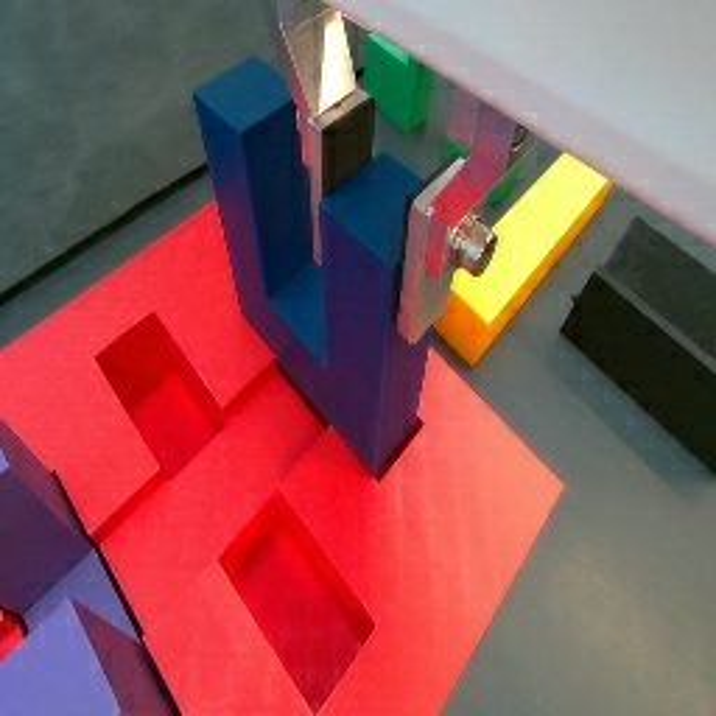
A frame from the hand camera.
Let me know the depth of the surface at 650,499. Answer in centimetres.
~26.6 centimeters.
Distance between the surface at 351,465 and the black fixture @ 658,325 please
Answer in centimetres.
~20.2 centimeters.
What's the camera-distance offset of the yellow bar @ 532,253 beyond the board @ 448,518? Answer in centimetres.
~10.2 centimeters.
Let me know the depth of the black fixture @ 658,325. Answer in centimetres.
~26.2 centimeters.
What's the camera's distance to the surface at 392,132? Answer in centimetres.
~40.9 centimeters.
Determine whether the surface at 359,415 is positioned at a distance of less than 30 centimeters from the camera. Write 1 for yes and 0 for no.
1
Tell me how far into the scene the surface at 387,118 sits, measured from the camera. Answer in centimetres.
~41.8 centimeters.
